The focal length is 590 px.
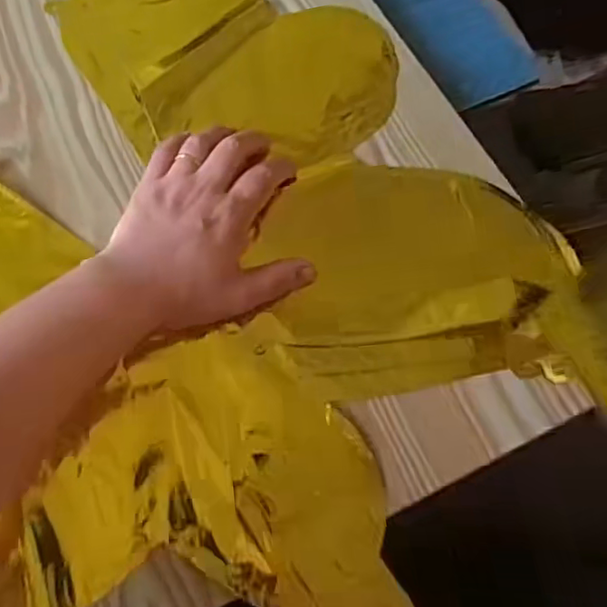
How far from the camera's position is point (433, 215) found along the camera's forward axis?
412mm

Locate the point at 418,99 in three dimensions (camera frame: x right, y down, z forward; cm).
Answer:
(8.1, -15.0, 43.9)

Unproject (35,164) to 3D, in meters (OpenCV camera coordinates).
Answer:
(-0.182, -0.094, 0.370)

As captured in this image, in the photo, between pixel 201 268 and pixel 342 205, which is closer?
pixel 201 268

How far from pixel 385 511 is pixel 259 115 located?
0.263m

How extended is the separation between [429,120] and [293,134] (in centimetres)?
9.7

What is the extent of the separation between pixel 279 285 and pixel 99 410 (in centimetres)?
12.7

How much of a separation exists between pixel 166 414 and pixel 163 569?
7.7 cm

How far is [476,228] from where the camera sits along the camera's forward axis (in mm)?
411

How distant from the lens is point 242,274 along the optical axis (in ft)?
1.135

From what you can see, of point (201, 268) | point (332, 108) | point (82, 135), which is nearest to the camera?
point (201, 268)

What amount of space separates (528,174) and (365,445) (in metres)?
0.457

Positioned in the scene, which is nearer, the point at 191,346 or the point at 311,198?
the point at 191,346

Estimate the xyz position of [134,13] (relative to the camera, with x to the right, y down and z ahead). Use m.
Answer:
(-0.129, -0.225, 0.418)

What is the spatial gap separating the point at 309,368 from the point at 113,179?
17.6cm

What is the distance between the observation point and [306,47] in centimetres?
42.4

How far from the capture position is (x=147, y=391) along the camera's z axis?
34.3cm

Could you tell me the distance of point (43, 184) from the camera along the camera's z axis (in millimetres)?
367

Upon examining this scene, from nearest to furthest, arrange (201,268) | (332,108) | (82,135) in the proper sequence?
(201,268) → (82,135) → (332,108)

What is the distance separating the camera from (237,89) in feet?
1.357

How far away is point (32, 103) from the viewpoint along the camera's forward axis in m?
0.382

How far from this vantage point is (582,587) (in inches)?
30.23

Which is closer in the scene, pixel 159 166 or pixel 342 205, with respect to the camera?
pixel 159 166
